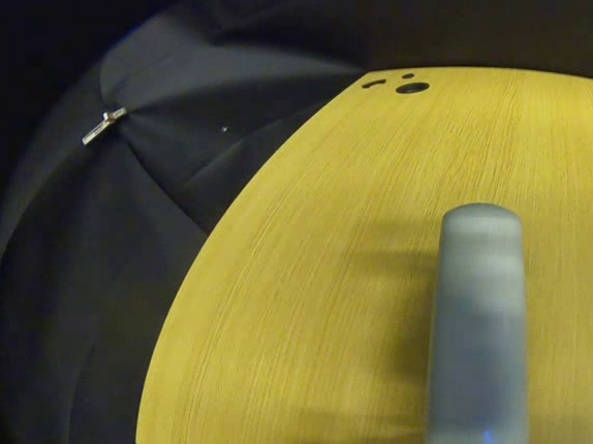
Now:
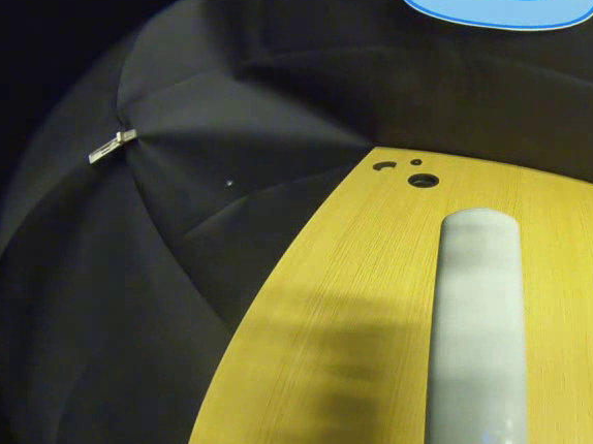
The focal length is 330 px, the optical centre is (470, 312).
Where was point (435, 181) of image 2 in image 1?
[427, 88]
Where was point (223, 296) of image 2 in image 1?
hidden
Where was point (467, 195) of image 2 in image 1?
[457, 99]
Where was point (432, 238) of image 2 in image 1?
[413, 140]
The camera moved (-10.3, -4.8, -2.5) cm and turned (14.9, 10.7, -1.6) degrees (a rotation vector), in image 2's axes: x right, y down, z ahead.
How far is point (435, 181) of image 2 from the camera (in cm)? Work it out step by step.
Same point in image 1: (427, 88)
Lens distortion: too large to triangulate
Depth by eye ~ 59.7 cm
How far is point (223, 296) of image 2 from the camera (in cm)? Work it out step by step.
Same point in image 1: hidden, so can't triangulate
Depth by eye ~ 55.4 cm
